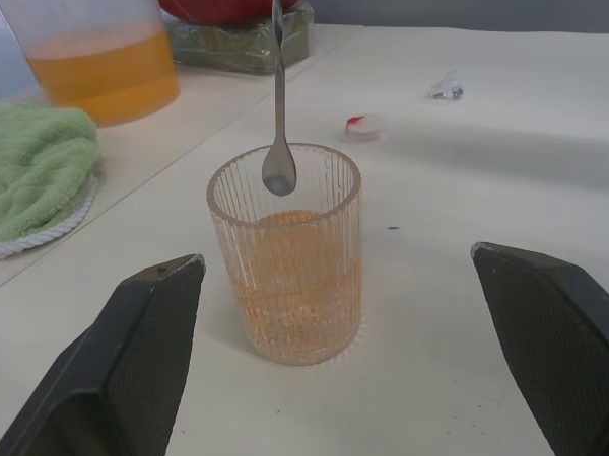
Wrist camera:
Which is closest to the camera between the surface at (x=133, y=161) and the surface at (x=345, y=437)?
the surface at (x=345, y=437)

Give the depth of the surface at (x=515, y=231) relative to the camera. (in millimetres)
~267 mm

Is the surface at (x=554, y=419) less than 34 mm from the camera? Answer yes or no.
no

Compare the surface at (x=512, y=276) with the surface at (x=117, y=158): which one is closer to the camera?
the surface at (x=512, y=276)

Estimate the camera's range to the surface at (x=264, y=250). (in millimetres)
~167 mm

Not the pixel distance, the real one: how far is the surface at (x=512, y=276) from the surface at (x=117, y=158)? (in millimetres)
~405 mm

